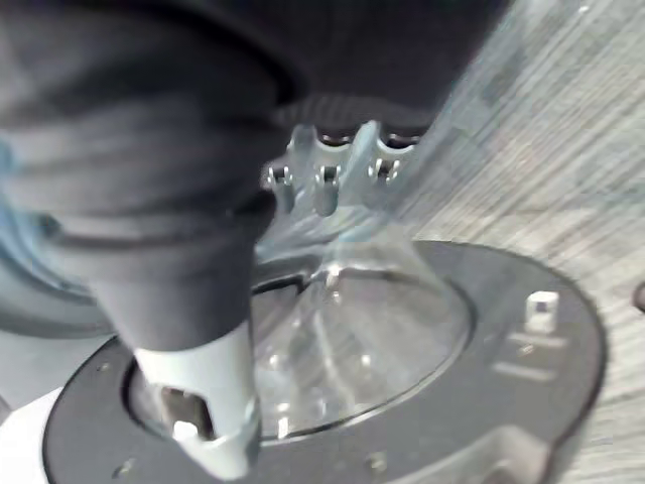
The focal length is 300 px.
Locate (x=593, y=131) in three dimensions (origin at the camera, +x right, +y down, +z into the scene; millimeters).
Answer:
(384, -168, 411)

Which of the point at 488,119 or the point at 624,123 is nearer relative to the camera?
the point at 624,123

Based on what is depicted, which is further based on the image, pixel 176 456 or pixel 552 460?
pixel 176 456

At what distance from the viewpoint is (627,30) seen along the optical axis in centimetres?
35.5

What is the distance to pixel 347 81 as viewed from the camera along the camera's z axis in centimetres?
6.3

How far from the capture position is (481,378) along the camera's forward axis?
0.135 m

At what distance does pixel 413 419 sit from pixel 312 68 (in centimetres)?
12.9

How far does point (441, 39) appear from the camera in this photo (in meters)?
0.061

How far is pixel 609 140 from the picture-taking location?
0.405 meters

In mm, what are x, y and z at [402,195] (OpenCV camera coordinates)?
(183, -121, 625)

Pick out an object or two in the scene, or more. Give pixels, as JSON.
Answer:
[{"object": "clear glass bowl", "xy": [353, 323]}]

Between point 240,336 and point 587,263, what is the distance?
59.5 cm

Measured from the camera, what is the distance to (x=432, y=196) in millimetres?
585

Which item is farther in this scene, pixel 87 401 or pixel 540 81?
pixel 540 81

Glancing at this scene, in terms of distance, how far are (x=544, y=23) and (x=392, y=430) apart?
554 millimetres

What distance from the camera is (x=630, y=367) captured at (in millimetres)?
472

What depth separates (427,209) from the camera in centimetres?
60.0

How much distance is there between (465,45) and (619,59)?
0.508 m
